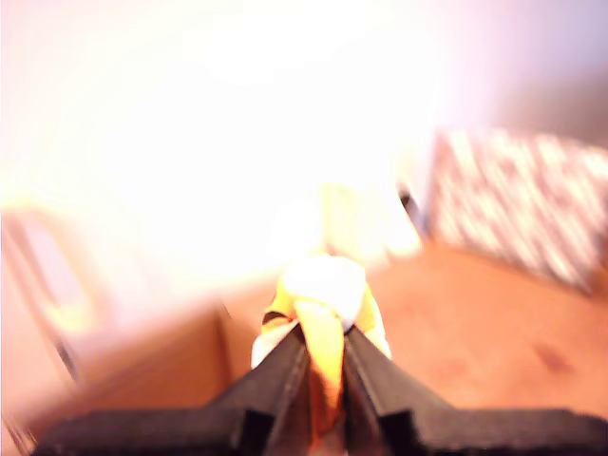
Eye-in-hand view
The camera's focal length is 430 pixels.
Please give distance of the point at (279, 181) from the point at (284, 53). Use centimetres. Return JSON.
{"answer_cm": 17.4}
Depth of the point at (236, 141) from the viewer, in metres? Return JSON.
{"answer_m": 0.570}
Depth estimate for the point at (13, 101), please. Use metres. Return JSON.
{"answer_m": 0.419}
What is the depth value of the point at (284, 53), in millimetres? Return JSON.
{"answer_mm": 581}
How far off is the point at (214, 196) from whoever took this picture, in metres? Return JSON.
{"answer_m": 0.569}
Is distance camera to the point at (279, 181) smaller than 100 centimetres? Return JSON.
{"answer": true}
